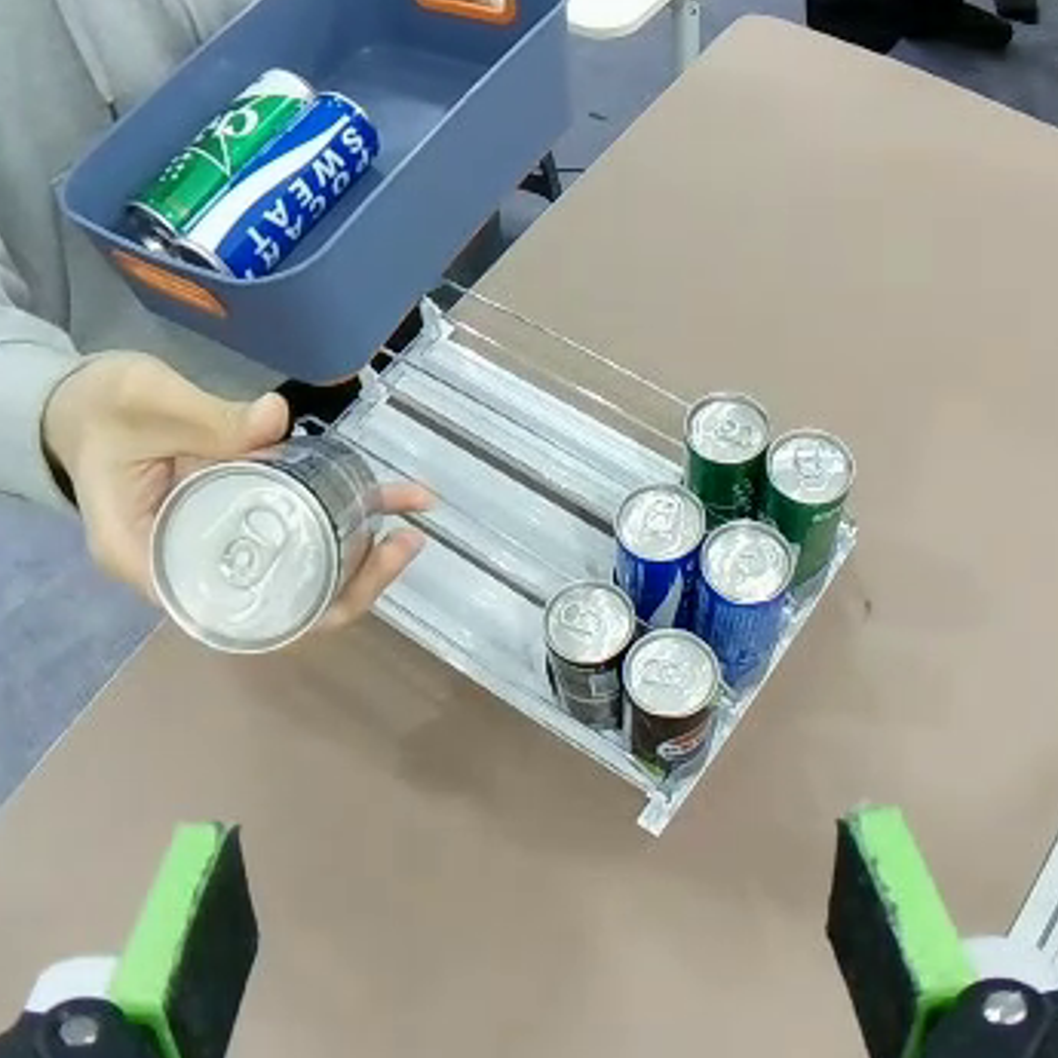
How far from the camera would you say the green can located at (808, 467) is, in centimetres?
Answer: 62.7 centimetres.
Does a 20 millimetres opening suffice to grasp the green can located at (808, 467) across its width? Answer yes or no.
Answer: No.
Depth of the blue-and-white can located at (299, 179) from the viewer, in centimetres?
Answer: 58.5 centimetres.
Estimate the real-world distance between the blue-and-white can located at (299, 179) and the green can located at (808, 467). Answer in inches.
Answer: 13.1 inches.
